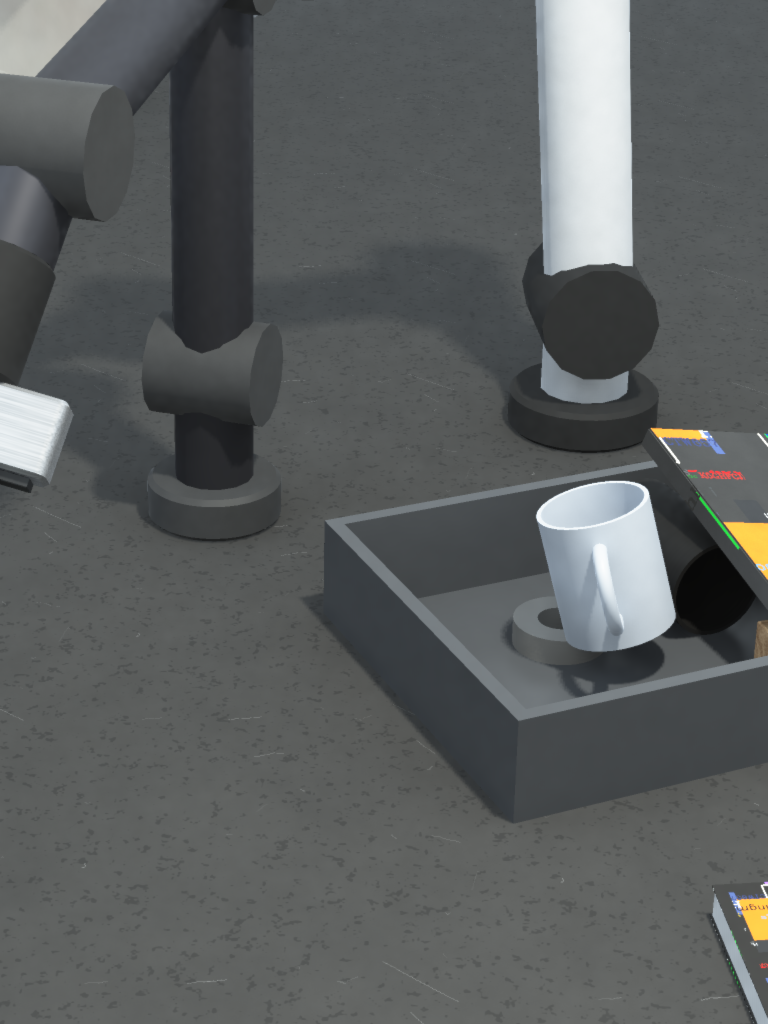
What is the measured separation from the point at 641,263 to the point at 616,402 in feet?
1.434

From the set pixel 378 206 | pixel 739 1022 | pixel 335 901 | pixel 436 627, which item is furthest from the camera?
pixel 378 206

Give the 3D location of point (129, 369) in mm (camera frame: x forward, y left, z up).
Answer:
(2190, 226, 127)

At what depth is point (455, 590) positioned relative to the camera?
181.8 cm

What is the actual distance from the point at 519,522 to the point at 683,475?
138 millimetres

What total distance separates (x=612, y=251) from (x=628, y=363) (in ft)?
0.309

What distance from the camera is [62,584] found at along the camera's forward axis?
182.1 cm

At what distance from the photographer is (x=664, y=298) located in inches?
93.49

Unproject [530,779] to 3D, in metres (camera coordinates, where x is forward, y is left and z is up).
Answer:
(1.536, -0.091, -0.167)

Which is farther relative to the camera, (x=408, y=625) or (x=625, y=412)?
(x=625, y=412)

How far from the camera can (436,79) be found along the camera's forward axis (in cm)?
303.3

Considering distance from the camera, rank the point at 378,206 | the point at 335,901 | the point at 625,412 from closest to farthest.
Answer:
the point at 335,901 → the point at 625,412 → the point at 378,206

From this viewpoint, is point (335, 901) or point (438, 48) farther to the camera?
point (438, 48)

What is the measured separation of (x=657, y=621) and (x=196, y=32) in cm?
50.2

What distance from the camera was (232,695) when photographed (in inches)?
66.17

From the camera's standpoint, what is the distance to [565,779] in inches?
60.96

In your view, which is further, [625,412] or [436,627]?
[625,412]

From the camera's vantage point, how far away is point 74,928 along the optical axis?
143.7 cm

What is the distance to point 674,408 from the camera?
2137mm

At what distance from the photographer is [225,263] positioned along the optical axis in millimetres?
1812

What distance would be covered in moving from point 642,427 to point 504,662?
400 mm

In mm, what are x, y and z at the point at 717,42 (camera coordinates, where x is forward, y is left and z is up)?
(3214, -435, 612)

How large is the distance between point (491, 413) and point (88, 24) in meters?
0.675
